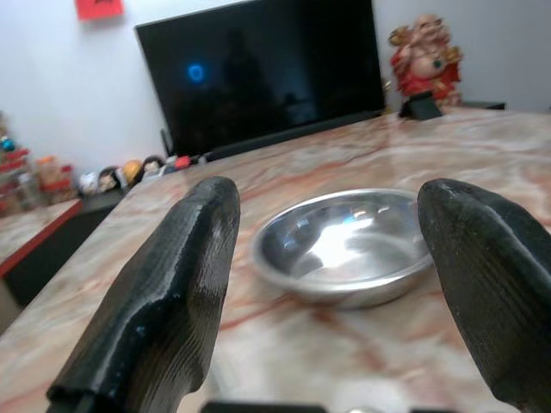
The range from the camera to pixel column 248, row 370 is 25 cm.
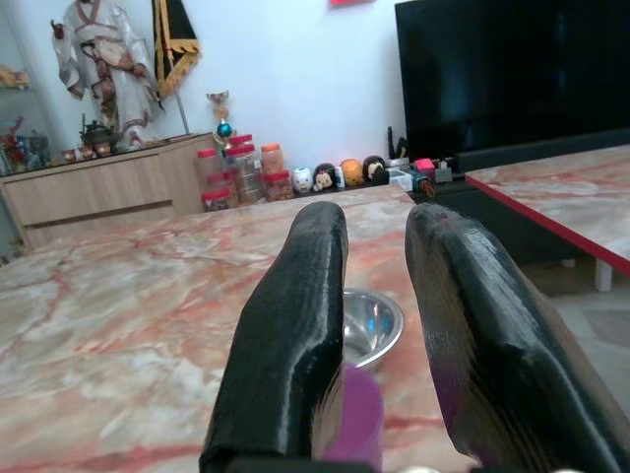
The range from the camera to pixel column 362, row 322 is 35 cm.
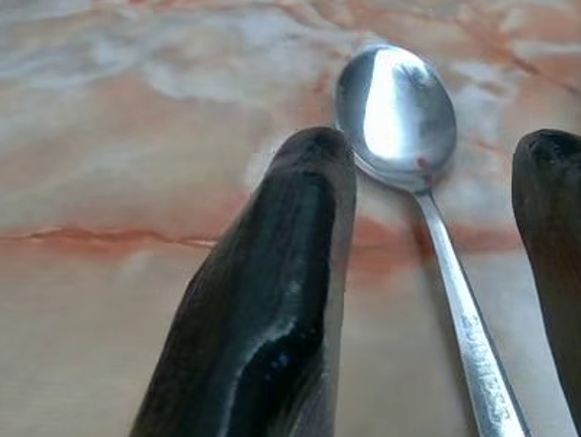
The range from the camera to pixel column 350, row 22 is 25 cm.
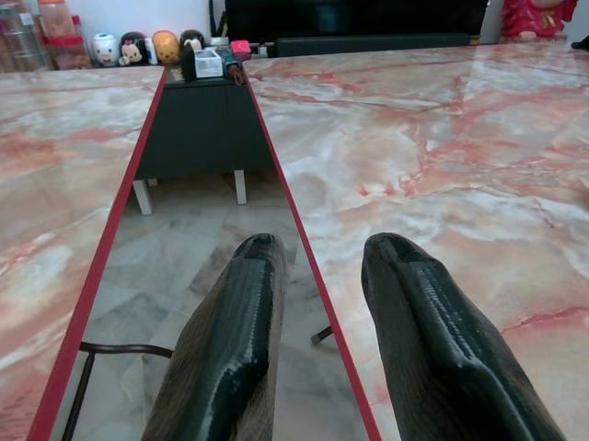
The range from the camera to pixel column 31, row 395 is 18 cm.
